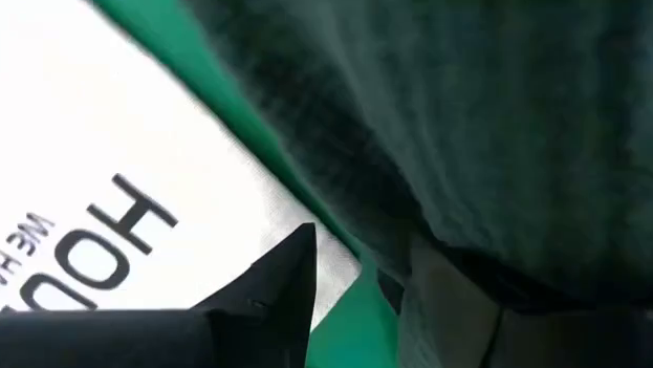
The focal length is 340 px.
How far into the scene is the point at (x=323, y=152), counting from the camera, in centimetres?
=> about 12.1 centimetres
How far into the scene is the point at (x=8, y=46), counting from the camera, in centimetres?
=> about 12.1 centimetres
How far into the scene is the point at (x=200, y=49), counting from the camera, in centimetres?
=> about 11.9 centimetres
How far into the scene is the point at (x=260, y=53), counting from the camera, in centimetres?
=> about 11.4 centimetres
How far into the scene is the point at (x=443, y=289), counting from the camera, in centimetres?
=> about 7.9 centimetres
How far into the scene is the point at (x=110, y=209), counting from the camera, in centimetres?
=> about 14.1 centimetres
